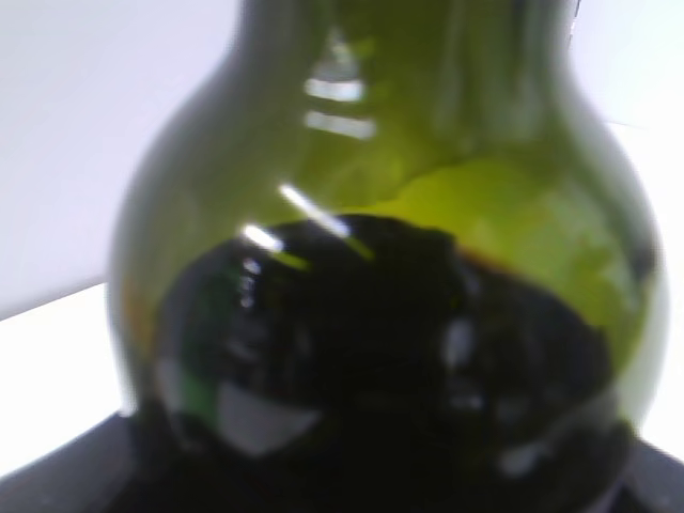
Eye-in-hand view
(1) what is distance of the surface at [5, 87] to the camera
Solution: 10.4 in.
(2) Between the surface at [45, 359] and the surface at [630, 465], which is at greater depth?
Solution: The surface at [45, 359].
(3) From where this photo was taken, how far away is the surface at [81, 276]?
Solution: 13.2 in.
(4) Distance, the surface at [5, 87] to the surface at [81, 276]?
Solution: 4.8 in.
(5) Does the surface at [160, 467] or the surface at [93, 80] sit farther from the camera?
Solution: The surface at [93, 80].
(6) From this vantage point, how far off is the surface at [166, 97]?
Solution: 12.8 in.
(7) Find the distance between the surface at [166, 97] and the surface at [93, 80].
Solution: 1.7 in.
